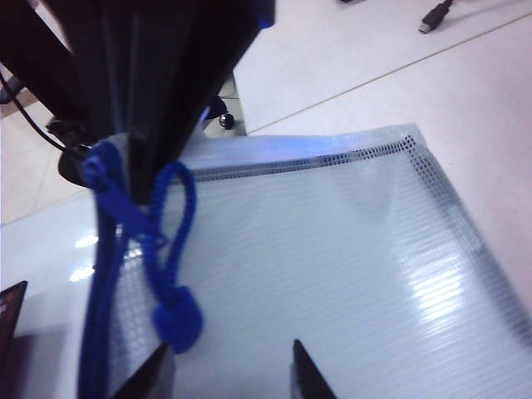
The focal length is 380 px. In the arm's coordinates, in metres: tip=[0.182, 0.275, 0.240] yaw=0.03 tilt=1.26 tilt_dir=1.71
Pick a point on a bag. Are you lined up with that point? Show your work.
Bag: pixel (332, 267)
Where the gripper would land, going straight down: below the image
Gap right in the image ≈ -0.003 m
Gap up in the image ≈ 0.123 m
Image right, in the arm's axes = (cos(yaw), sin(yaw)) = (cos(0.03), sin(0.03)) = (1.000, 0.030)
Image up, in the arm's axes = (-sin(yaw), cos(yaw)) = (-0.030, 1.000)
Move = gap right * image right + gap up * image up = -0.003 * (1.000, 0.030) + 0.123 * (-0.030, 1.000) = (-0.007, 0.123) m
Target = tip + move = (0.182, 0.275) + (-0.007, 0.123) = (0.175, 0.398) m
Distance to move = sqrt((-0.007)^2 + 0.123^2) = 0.123 m
Lined up (within 0.02 m)? 0.123 >= 0.02, so no
